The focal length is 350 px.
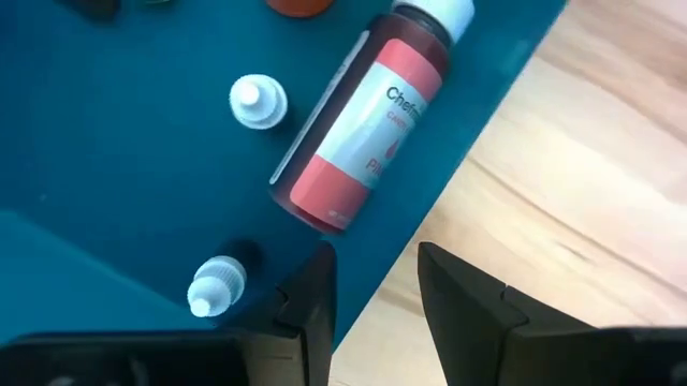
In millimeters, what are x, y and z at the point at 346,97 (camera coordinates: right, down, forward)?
(1, -33, 116)

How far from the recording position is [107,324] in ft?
0.517

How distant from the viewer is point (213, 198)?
15.2cm

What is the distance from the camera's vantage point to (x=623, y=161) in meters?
0.163

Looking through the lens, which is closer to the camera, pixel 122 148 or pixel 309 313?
pixel 309 313

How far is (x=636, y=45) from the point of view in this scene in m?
0.156

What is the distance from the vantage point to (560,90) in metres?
0.156

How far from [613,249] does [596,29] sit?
10.4 centimetres

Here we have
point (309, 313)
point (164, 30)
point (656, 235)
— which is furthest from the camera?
point (656, 235)

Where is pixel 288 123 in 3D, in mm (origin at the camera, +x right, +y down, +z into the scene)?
(-24, -30, 148)

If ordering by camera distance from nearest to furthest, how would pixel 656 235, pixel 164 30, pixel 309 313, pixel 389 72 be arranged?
pixel 309 313 < pixel 389 72 < pixel 164 30 < pixel 656 235

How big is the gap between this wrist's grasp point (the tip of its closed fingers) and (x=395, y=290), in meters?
0.063

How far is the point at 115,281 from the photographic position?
6.15 inches

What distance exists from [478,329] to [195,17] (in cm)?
15.1

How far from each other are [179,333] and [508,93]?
161mm

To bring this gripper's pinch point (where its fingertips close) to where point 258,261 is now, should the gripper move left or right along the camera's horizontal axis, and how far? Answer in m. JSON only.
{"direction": "left", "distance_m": 0.049}

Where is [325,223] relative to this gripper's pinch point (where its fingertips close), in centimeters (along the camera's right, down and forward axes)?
(-1.7, -0.9, 1.2)

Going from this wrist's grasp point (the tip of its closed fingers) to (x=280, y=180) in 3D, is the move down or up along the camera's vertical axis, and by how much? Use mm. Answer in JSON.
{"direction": "up", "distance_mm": 24}

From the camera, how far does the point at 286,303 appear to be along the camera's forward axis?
6.7cm

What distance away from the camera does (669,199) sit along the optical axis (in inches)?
6.59

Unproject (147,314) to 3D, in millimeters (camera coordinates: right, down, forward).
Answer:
(-90, 55, 158)

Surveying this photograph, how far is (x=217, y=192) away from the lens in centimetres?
15.2

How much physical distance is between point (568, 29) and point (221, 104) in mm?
156

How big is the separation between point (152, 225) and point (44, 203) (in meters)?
0.047

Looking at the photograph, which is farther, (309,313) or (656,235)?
(656,235)

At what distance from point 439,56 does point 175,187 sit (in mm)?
119

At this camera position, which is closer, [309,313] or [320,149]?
[309,313]
